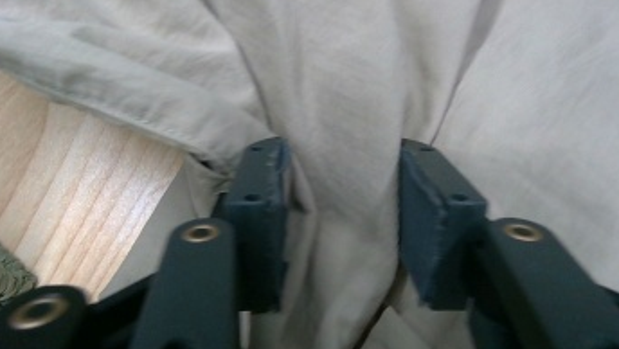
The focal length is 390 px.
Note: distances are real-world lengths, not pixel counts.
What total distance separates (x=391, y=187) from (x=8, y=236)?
0.404 feet

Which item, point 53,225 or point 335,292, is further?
point 53,225

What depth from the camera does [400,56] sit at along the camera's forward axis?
11.5 centimetres

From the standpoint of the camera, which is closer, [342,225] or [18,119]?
[342,225]

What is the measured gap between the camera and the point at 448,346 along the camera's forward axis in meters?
0.094

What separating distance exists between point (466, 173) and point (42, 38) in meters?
0.127

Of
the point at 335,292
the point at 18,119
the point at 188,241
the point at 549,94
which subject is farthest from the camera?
the point at 18,119

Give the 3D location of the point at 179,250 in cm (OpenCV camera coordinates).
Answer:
(-2.3, 1.4, 6.9)

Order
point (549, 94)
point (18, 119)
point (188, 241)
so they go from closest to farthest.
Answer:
point (188, 241)
point (549, 94)
point (18, 119)

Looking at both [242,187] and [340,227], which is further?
[340,227]

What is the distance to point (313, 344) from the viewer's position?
0.312ft

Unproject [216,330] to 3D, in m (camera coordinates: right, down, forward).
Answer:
(-0.013, 0.021, 0.053)

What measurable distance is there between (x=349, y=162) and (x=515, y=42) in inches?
2.75

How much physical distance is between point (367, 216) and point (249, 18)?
0.232 feet

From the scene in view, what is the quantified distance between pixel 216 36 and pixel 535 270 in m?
0.102

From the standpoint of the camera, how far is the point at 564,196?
0.107m

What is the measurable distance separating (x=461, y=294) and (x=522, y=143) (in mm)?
55

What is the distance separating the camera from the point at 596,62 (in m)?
0.121

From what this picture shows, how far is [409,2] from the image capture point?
0.126 m

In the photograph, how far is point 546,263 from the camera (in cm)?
6.4

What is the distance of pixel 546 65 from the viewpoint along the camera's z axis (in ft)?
0.397

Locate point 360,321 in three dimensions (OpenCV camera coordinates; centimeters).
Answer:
(1.3, 3.6, 9.5)

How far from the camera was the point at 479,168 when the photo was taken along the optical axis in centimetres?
11.1
